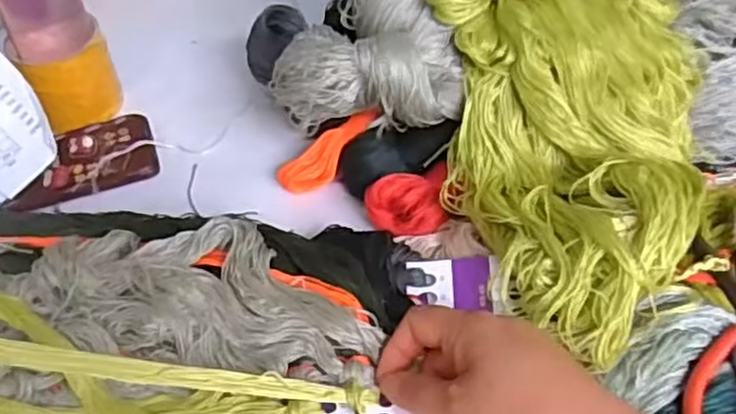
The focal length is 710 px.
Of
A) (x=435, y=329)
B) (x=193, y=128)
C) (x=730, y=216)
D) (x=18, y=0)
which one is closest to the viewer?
(x=435, y=329)

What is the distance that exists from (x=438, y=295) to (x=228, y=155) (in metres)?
0.242

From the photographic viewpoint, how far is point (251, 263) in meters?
0.435

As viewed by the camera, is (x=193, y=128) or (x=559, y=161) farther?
(x=193, y=128)

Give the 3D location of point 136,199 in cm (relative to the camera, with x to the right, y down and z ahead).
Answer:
(-18.8, -0.6, 55.9)

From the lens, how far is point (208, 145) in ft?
2.010

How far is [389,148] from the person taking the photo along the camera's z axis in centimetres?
55.6

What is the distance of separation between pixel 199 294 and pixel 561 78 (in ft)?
0.903

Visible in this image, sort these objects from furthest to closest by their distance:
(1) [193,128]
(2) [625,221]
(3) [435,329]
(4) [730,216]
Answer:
(1) [193,128], (4) [730,216], (2) [625,221], (3) [435,329]

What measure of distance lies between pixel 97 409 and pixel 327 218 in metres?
0.236

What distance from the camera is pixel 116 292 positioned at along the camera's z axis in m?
0.421

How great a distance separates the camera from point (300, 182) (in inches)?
22.54

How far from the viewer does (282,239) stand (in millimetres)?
479

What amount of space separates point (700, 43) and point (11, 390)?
1.690 feet

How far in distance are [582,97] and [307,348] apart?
0.801 ft

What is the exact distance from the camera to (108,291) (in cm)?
41.9

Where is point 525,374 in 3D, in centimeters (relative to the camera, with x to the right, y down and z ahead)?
(7.2, 7.8, 33.4)

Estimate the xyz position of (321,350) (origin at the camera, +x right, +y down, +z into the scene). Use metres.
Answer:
(-0.028, 0.084, 0.407)

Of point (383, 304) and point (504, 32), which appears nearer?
point (383, 304)

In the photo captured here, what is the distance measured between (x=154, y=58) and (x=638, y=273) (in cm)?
49.7

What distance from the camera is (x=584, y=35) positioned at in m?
0.490

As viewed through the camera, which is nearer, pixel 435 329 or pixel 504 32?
pixel 435 329

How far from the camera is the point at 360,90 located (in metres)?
0.509
